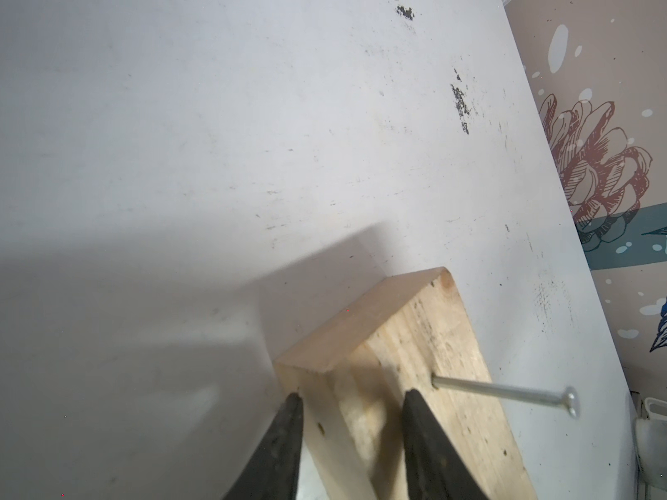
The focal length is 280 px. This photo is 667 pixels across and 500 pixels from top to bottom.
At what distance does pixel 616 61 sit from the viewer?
399 millimetres

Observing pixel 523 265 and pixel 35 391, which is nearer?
pixel 35 391

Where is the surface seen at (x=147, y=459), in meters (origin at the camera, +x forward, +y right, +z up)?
(0.087, -0.054, -0.058)

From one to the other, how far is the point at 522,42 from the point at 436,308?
613mm

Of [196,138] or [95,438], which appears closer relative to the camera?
[95,438]

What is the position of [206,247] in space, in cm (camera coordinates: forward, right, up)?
(10.7, -4.6, 0.1)

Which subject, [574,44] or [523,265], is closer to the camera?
[523,265]

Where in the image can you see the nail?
(501, 394)

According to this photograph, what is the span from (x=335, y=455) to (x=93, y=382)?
7.6 centimetres

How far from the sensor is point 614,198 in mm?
437

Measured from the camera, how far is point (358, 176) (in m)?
0.161

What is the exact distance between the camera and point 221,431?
0.099 meters

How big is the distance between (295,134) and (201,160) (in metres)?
0.049

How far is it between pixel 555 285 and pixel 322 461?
351 millimetres

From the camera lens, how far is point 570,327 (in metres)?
0.326

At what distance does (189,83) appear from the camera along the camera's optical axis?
115mm

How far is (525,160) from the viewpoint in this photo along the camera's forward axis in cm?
35.3

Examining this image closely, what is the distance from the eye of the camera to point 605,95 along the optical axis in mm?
417
